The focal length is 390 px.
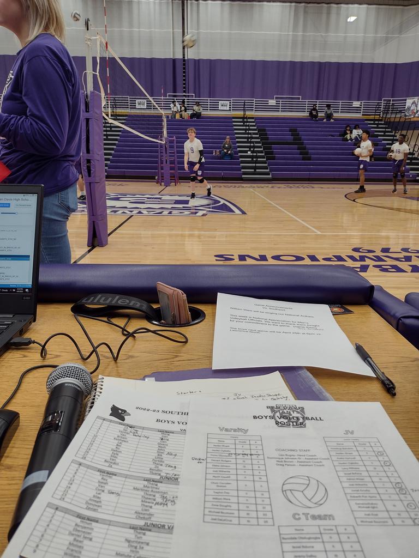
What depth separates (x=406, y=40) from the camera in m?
17.0

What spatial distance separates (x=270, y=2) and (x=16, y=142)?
19620 millimetres

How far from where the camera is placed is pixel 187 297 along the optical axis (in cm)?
97

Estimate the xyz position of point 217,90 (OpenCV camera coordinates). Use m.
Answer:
(0.39, -8.66, 18.03)

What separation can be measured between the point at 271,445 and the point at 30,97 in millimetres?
1230

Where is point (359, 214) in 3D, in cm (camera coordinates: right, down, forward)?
(230, -99, 602)

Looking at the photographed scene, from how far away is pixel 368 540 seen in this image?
35 cm

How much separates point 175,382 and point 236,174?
467 inches

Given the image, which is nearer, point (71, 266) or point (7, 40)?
point (71, 266)

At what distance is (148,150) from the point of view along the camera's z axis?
13070 millimetres

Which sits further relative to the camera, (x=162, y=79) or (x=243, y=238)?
(x=162, y=79)

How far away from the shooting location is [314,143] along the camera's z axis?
1384cm

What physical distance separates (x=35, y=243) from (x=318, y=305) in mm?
655

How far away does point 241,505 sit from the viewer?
39 cm

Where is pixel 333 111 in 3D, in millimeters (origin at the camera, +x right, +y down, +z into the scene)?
(5665, -7632, 17922)

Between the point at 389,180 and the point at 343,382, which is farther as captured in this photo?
the point at 389,180

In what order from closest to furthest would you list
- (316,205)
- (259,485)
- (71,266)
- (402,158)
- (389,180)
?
(259,485), (71,266), (316,205), (402,158), (389,180)

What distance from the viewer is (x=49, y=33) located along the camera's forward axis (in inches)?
51.0

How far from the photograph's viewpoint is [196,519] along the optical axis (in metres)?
0.37

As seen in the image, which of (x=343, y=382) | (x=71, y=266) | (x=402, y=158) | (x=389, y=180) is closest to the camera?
(x=343, y=382)

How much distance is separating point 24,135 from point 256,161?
12.0 m

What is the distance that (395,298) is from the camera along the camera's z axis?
101 cm

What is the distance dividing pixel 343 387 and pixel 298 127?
52.3 feet
